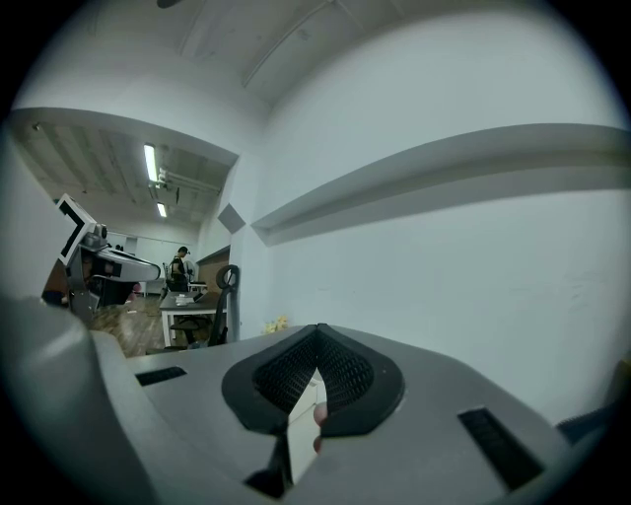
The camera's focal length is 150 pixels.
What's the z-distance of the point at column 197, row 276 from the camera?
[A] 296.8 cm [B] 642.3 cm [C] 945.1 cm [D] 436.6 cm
[D]
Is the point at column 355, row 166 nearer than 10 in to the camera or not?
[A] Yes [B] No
[B]
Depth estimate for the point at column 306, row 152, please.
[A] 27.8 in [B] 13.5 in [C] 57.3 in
[A]
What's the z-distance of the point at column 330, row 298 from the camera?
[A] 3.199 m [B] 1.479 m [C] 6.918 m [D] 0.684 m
[D]
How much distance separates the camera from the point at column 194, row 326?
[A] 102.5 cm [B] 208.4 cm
[B]
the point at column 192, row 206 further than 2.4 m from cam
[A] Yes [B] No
[A]
